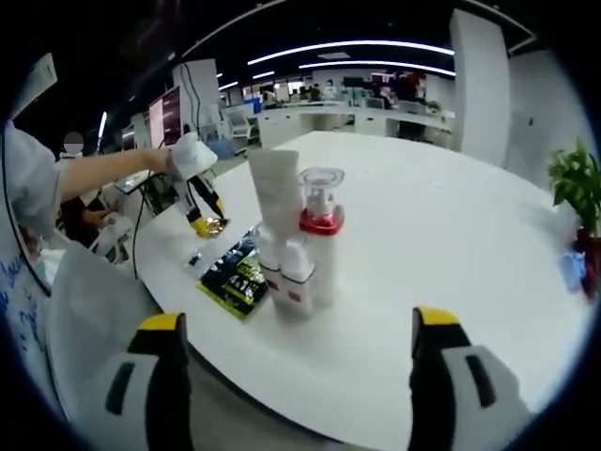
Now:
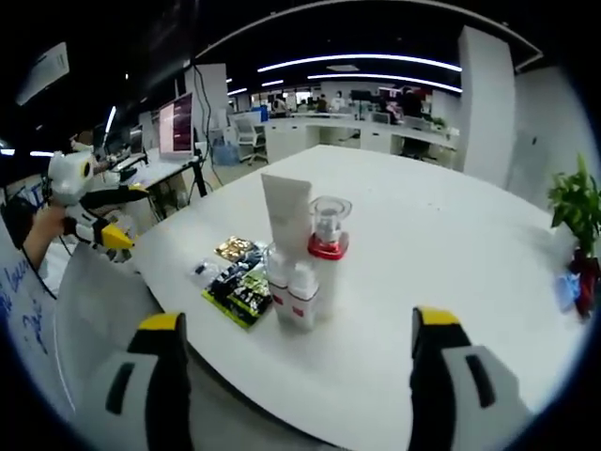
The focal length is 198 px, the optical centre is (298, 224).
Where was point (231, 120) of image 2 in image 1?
[224, 114]
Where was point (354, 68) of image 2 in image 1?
[345, 55]
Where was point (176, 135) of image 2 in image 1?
[166, 130]
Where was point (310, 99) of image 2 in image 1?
[302, 88]
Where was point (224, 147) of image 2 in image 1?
[218, 142]
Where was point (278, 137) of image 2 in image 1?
[272, 127]
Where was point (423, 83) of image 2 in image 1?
[415, 67]
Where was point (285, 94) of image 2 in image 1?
[276, 85]
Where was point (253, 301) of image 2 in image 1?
[248, 289]
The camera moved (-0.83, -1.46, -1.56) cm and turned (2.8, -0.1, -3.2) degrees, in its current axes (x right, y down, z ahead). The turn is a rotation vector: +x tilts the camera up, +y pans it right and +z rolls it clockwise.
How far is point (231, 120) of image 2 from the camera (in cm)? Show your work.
In image 1: (224, 114)
Lens distortion: too large to triangulate
Depth ≈ 320.8 cm
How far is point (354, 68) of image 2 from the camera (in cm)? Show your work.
In image 1: (345, 55)
Lens distortion: too large to triangulate
Depth ≈ 387.1 cm
